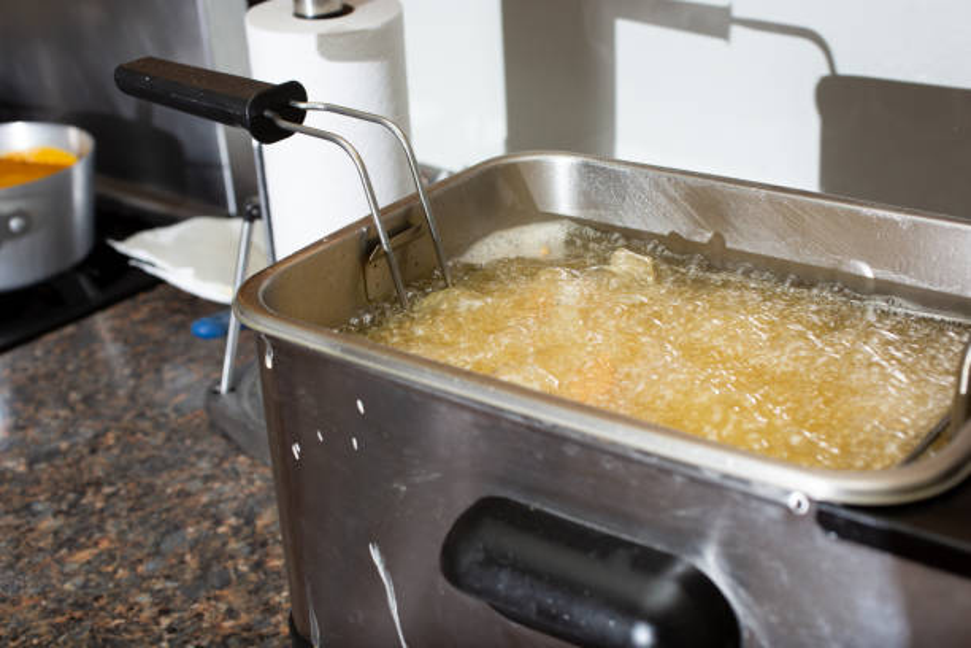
1. What is the depth value of the black handle grip at x=213, y=96? Measure in centimeters.
84.6
2. How far back from the lens is the white paper towel sheet at x=195, y=254? Measure in centimeters.
137.0
3. What's the distance to the point at x=243, y=102 from the camera position? Measure in centimeters.
83.2
4. Depth estimate for the point at x=595, y=219, please. Measure in centimeters.
95.6
